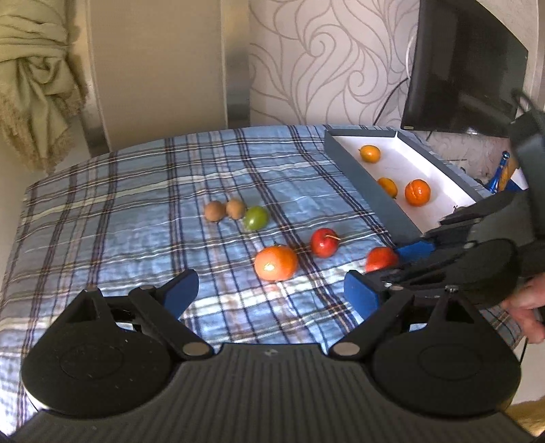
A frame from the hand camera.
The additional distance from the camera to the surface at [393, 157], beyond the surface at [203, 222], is 153 mm.
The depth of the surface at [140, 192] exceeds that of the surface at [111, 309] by 271 mm.
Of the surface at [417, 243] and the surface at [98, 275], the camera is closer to the surface at [417, 243].
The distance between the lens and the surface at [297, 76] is 570 mm.
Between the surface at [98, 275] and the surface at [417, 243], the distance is 321 mm.
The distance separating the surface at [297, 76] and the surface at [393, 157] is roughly 314 mm.
